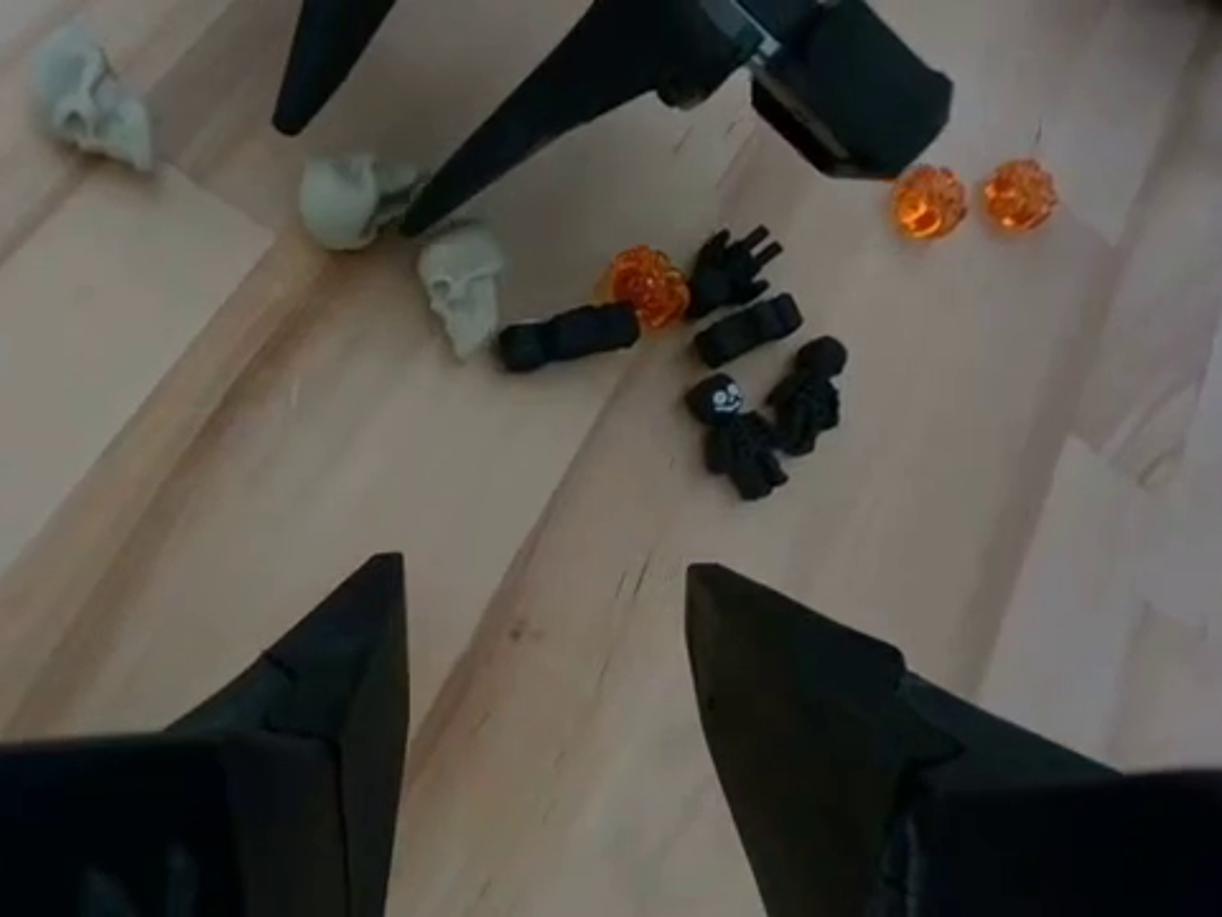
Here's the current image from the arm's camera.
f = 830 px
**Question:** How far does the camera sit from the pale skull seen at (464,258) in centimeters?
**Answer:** 20.0

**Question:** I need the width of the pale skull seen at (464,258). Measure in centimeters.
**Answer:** 1.9

